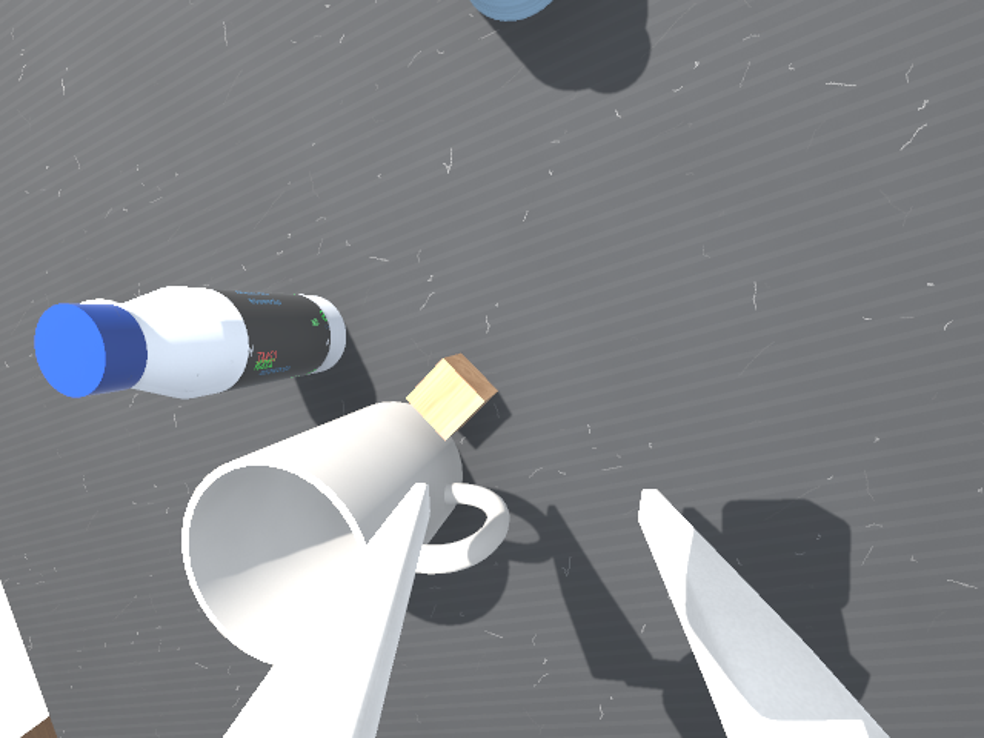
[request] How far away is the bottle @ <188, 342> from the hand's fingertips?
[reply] 13.6 centimetres
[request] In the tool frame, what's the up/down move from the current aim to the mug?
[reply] Down: 7.1 centimetres
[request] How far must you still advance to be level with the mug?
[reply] 5.5 centimetres
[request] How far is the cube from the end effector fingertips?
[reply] 8.5 centimetres
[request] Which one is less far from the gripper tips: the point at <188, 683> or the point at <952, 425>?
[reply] The point at <952, 425>
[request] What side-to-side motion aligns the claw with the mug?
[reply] Left: 11.0 centimetres
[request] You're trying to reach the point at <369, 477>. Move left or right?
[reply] Left
